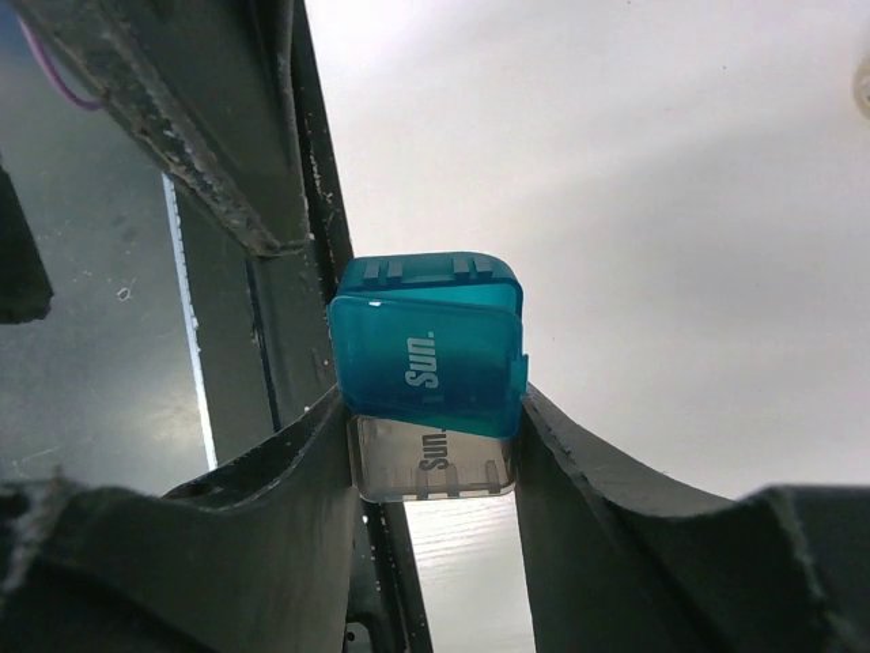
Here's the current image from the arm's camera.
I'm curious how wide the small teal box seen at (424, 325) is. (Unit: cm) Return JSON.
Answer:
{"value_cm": 4}
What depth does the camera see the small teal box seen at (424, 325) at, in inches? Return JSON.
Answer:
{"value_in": 4}
